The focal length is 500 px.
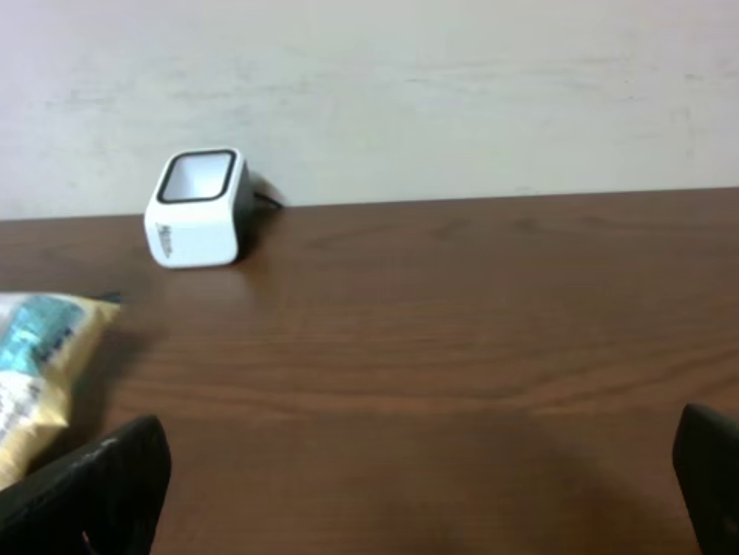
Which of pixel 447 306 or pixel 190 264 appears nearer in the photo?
pixel 447 306

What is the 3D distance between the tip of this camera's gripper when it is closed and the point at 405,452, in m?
0.210

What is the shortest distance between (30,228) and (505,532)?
0.671m

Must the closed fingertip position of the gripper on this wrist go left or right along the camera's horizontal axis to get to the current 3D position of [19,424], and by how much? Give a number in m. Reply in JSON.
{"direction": "left", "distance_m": 0.187}

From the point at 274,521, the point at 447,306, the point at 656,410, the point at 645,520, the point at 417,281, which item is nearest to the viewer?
the point at 645,520

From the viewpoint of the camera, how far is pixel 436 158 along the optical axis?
58.0cm

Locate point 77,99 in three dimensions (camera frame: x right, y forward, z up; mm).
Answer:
(-330, 592, 202)

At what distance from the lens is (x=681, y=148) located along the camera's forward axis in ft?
1.772

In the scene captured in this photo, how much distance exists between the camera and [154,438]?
0.093m

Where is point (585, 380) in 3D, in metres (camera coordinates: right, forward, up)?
(0.145, 0.324, -0.069)

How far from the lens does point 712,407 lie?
11.40 inches

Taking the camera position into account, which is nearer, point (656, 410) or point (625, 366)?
point (656, 410)

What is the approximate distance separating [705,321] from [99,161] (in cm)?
66.5

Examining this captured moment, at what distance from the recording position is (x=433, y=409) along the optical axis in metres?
0.320

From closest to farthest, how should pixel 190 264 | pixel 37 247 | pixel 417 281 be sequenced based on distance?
pixel 417 281, pixel 190 264, pixel 37 247

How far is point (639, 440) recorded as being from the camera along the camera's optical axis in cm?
27.7

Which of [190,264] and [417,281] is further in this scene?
[190,264]

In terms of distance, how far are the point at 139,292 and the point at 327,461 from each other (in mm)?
291

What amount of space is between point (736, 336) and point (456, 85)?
362mm

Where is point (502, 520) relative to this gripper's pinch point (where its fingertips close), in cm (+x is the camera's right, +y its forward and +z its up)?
(6.0, 15.4, -8.9)

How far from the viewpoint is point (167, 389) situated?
36.9cm

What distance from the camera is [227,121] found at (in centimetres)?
58.6

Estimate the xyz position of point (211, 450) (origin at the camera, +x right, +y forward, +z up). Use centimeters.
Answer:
(-9.6, 31.4, -10.6)

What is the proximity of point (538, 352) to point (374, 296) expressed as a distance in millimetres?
151

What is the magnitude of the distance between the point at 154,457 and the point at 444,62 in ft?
1.702

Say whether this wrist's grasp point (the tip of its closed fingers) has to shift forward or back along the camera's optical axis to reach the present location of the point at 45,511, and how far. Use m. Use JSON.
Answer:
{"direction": "back", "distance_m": 0.025}

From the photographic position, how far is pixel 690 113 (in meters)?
0.520
